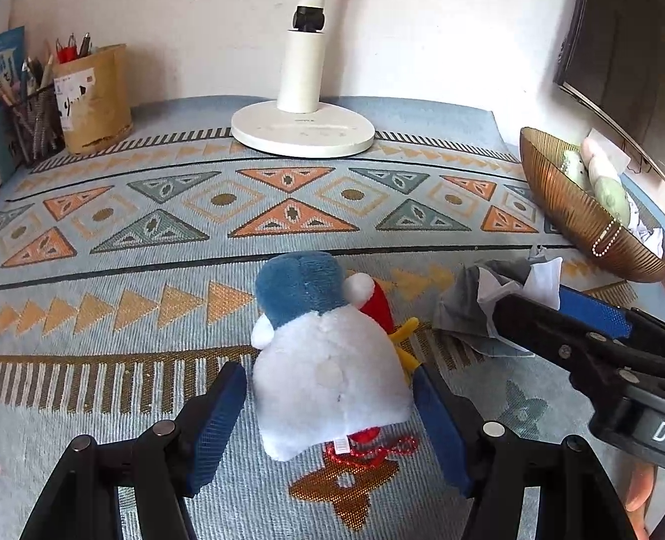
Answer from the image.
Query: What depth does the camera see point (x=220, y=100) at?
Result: around 348 millimetres
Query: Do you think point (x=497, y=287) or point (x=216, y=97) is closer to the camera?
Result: point (x=497, y=287)
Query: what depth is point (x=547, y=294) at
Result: around 119 millimetres
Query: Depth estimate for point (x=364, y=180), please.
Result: around 261 millimetres
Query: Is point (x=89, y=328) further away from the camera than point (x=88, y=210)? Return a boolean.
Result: false
